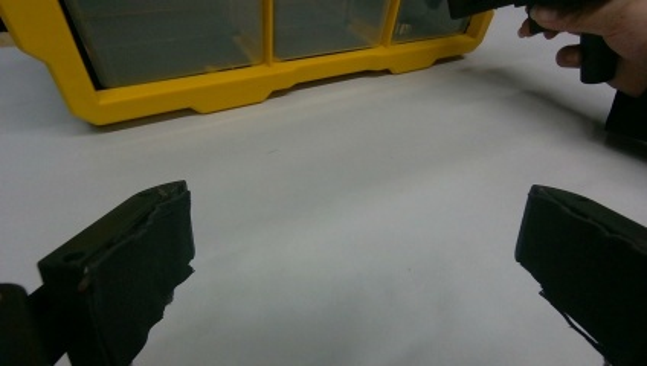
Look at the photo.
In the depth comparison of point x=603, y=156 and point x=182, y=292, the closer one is point x=182, y=292.
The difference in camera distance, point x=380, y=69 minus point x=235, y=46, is 7.6 cm.
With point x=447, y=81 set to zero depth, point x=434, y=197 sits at -12.3 cm.
